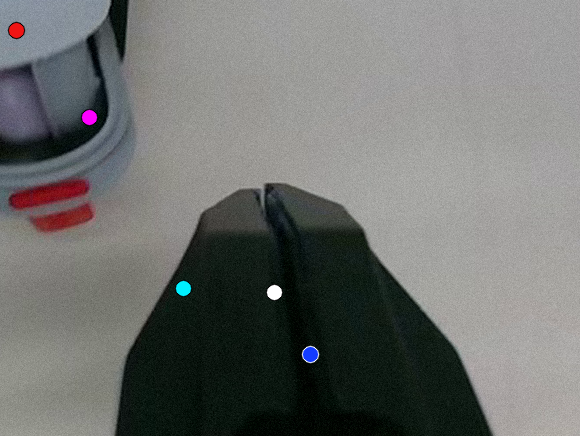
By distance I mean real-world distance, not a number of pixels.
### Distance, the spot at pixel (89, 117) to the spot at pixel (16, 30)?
0.029 m

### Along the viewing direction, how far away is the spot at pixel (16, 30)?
0.126 m

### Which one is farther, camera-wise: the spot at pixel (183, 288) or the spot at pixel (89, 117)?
the spot at pixel (89, 117)

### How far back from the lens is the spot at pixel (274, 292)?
0.070 m

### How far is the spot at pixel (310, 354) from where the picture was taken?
0.064 m

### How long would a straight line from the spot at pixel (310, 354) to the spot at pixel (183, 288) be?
0.016 m

